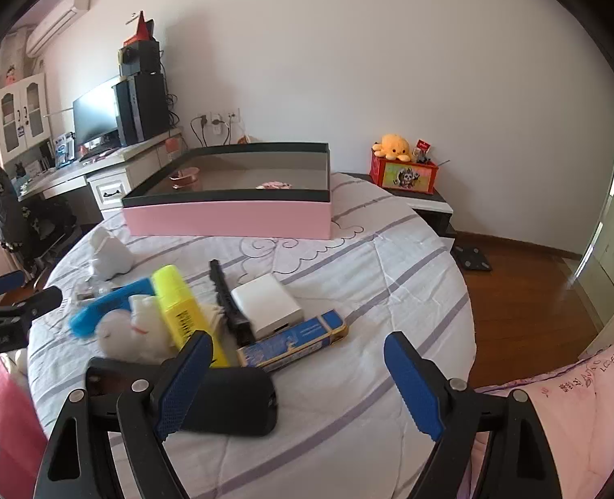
Depth order question: does the pink box at <229, 216> come after the yellow highlighter at <182, 311> going away from the camera?
Yes.

I want to know how far the striped white cloth at <383, 275> is from the camera. A rough figure will do.
Roughly 23 cm from the viewpoint.

The black case at <221, 400> is how far from the camera? A rough figure will do.
12 cm.

Compare the depth of the spot at pixel <258, 164> and the white box at <267, 303>. Which is farther?
The spot at pixel <258, 164> is further.

When you look at this picture and think about how far things are from the camera, which would you say is nearer, the blue carton at <294, 346> or the spot at pixel <292, 426>?
That's the spot at pixel <292, 426>.

Find the distance between the spot at pixel <306, 256> and the camera. A rough figure will do.
It's roughly 26 cm from the lens.

